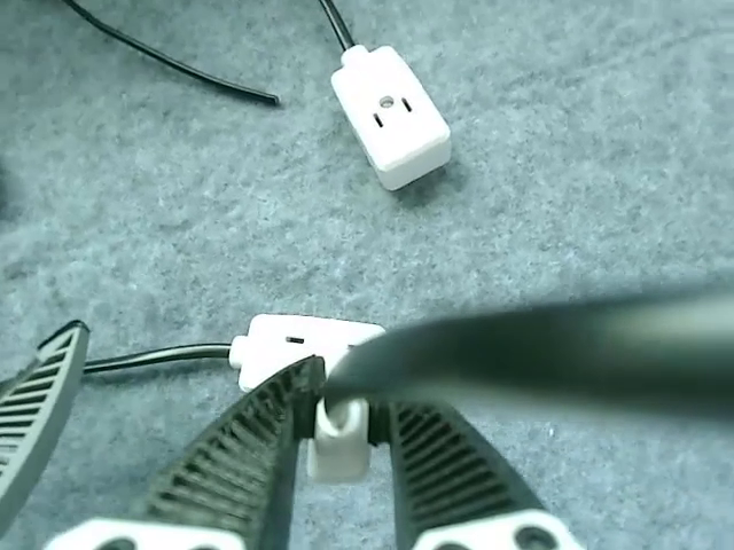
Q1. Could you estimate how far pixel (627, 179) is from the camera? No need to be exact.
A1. 19 centimetres

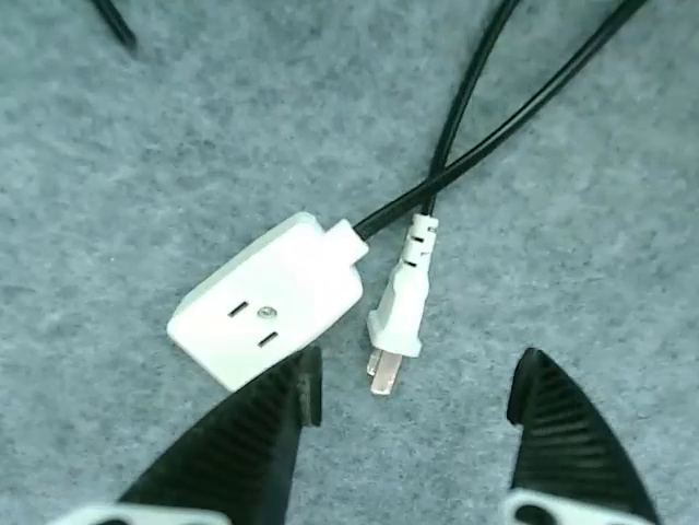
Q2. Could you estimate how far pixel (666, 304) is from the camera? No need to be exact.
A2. 17 centimetres

